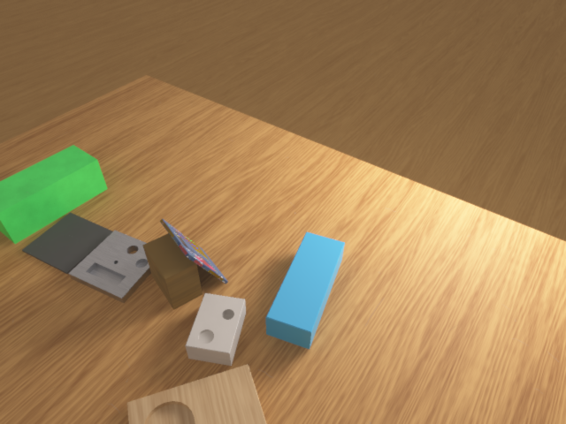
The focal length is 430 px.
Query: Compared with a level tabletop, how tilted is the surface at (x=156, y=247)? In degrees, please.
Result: 0 degrees.
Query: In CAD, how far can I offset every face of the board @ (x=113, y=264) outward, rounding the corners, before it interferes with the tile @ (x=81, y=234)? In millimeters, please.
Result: 6mm.
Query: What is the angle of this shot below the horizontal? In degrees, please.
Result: 43 degrees.
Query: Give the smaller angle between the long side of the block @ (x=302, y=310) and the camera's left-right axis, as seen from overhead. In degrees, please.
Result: 69 degrees.
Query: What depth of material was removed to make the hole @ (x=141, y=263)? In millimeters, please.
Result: 6mm.
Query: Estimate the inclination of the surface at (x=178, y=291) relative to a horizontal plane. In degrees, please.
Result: 90 degrees.
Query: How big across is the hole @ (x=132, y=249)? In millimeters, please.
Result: 14mm.
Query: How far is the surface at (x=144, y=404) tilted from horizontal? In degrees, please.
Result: 0 degrees.
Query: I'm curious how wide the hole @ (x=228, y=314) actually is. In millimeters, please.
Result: 12mm.
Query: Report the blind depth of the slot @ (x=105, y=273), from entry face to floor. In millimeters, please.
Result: 7mm.
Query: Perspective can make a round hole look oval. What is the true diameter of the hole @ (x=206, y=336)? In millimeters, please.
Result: 15mm.
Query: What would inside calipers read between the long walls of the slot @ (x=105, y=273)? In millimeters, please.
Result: 15mm.
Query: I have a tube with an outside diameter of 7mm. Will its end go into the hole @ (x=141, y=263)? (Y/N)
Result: Y.
